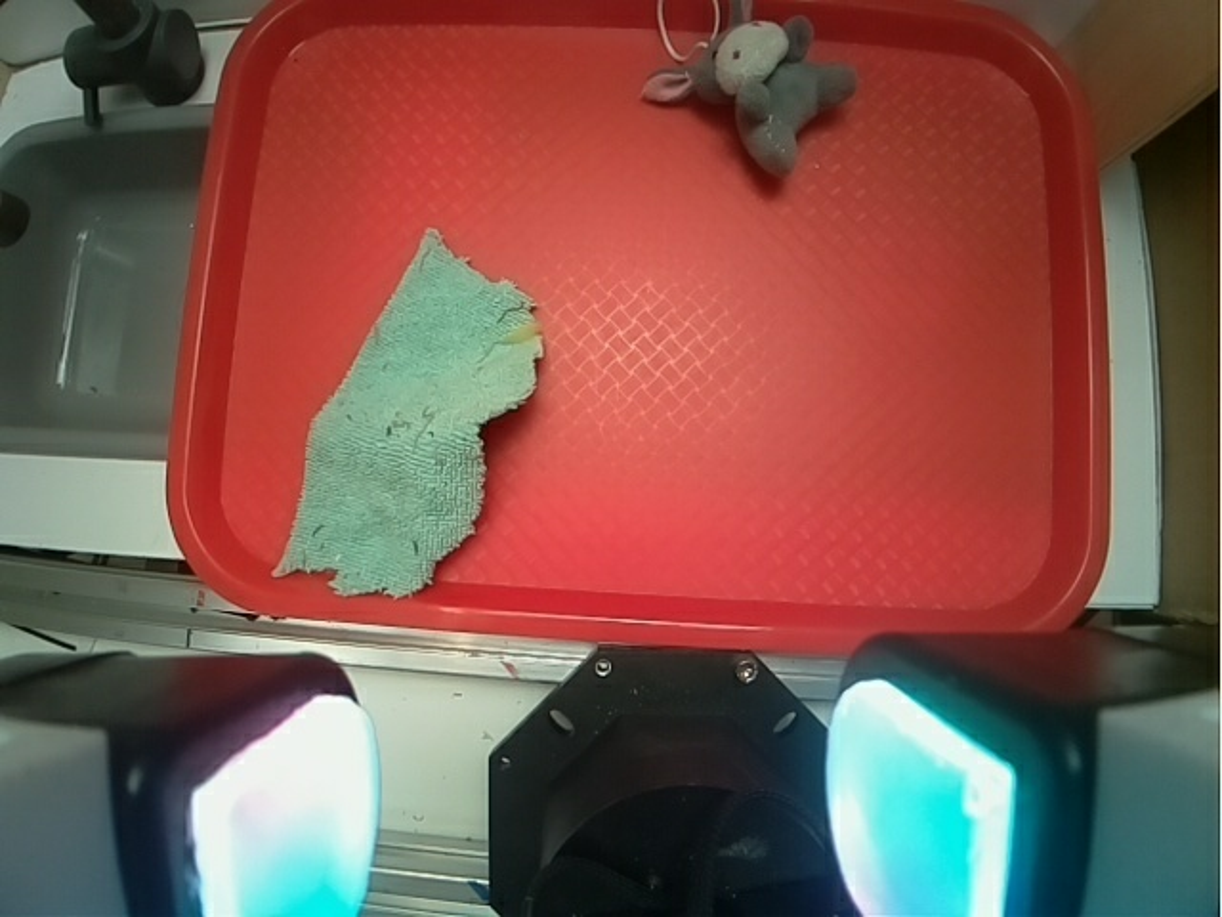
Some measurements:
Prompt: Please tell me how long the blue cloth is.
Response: about 5.9 inches

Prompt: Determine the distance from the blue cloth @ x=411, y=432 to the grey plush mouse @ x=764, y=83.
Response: about 8.3 inches

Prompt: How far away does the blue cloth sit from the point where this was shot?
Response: about 9.5 inches

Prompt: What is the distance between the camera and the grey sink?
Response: about 11.7 inches

